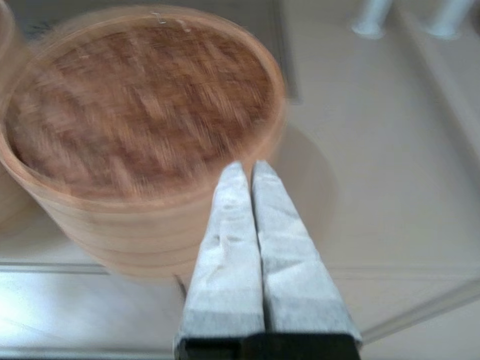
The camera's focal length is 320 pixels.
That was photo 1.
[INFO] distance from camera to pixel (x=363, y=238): 42.1 cm
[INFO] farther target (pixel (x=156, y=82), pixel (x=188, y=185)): pixel (x=156, y=82)
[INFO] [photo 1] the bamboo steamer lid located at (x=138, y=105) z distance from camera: 29.8 cm
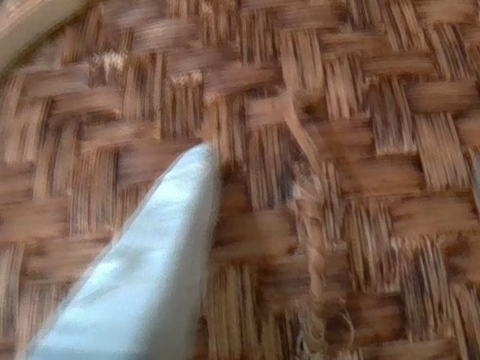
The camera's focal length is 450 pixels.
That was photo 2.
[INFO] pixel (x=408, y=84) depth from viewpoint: 13.8 cm
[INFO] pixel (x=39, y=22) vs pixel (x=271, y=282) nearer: pixel (x=271, y=282)
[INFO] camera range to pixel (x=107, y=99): 15.5 cm
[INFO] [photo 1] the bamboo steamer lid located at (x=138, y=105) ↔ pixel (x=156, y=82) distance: 3.2 cm
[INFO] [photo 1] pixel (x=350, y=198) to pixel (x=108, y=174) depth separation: 19.3 cm
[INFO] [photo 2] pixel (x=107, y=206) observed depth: 14.1 cm
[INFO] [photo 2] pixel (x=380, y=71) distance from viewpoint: 14.1 cm
